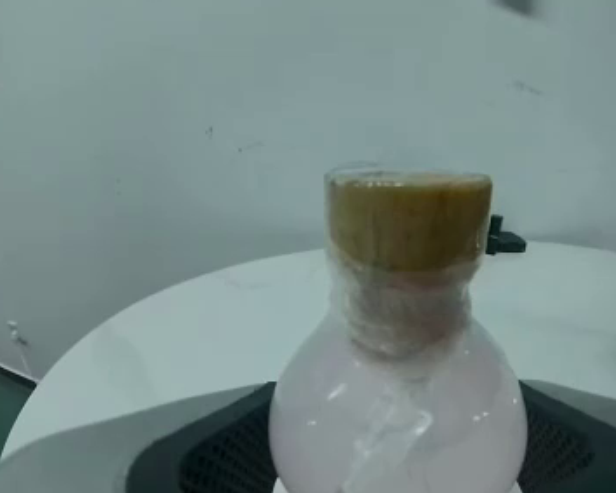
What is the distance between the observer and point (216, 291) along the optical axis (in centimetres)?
38.6

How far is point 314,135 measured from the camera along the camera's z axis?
1.463 feet

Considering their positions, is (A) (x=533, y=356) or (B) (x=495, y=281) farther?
(B) (x=495, y=281)

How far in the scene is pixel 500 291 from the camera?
28.7 cm

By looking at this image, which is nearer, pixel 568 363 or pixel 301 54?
pixel 568 363

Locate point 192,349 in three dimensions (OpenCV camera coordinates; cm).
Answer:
(-12.9, 10.7, 28.0)

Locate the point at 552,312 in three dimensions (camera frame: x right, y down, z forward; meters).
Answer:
(0.299, 0.085, 0.228)

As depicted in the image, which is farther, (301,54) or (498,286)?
(301,54)

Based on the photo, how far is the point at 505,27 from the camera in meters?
0.299

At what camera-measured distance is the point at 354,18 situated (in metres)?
0.360

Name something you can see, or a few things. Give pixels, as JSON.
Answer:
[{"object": "small bottle", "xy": [395, 411]}]

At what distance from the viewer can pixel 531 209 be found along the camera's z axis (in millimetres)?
406

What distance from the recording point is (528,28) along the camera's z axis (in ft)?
0.942

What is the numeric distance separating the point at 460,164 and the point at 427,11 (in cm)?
28.2

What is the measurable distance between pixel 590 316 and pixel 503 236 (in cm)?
23.5

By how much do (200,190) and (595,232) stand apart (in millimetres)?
894

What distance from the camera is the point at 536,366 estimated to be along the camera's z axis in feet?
0.568

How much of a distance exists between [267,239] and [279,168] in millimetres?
140
